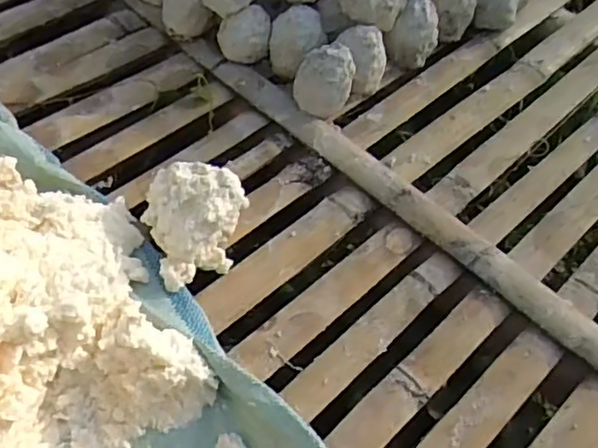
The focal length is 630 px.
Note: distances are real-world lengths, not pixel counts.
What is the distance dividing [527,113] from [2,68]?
0.658 meters

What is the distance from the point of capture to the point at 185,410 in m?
0.534

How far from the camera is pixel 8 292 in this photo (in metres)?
0.507

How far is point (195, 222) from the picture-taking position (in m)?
0.583

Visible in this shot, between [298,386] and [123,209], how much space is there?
25.6 cm

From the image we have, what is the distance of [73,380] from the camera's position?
0.524 m

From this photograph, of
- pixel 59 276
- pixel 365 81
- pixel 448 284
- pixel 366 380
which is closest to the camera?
pixel 59 276

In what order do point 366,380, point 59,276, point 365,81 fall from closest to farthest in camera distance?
point 59,276 → point 366,380 → point 365,81

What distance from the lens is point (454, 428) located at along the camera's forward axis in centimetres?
54.7

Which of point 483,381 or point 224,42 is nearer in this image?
point 483,381

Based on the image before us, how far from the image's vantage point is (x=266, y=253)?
0.645 m

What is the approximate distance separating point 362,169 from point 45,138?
1.180 feet

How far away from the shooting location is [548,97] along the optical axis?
813mm

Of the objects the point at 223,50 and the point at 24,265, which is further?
the point at 223,50

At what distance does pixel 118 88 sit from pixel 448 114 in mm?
405

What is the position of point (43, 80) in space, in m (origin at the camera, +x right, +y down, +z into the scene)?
(-0.316, -0.177, 0.773)

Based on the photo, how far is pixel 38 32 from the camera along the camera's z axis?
829 mm

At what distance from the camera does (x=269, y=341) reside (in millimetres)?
586

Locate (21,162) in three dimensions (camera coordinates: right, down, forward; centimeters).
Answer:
(-27.8, -6.1, 62.9)

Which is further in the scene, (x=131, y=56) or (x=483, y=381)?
(x=131, y=56)

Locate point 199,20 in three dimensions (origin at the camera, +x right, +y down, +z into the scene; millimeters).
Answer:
(-124, -254, 782)

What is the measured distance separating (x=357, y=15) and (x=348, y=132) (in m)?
0.140

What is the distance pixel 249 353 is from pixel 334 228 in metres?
0.167
